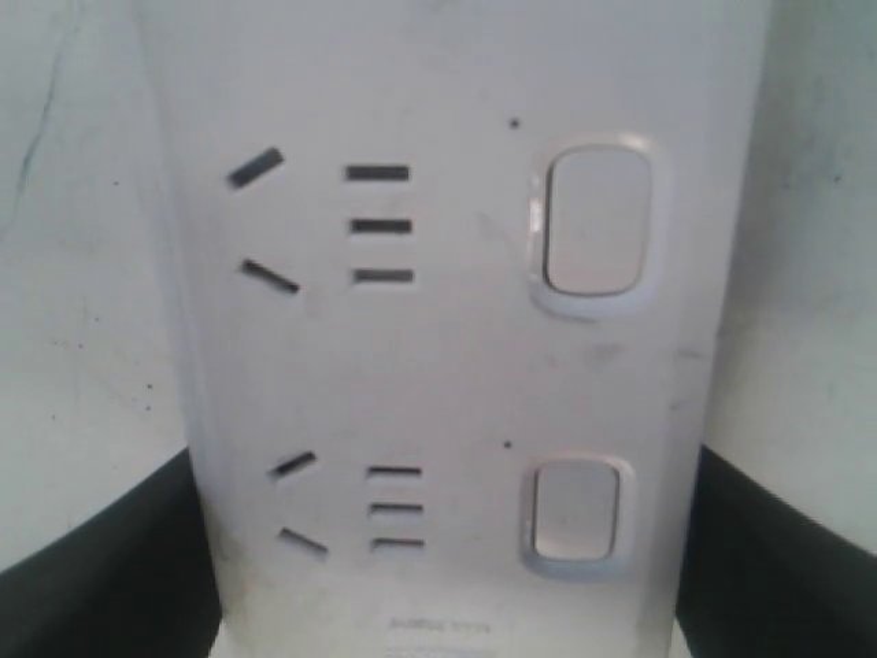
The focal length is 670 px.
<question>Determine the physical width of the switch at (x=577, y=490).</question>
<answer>10mm, roughly.</answer>
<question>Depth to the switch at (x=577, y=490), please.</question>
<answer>The depth is 83mm.</answer>
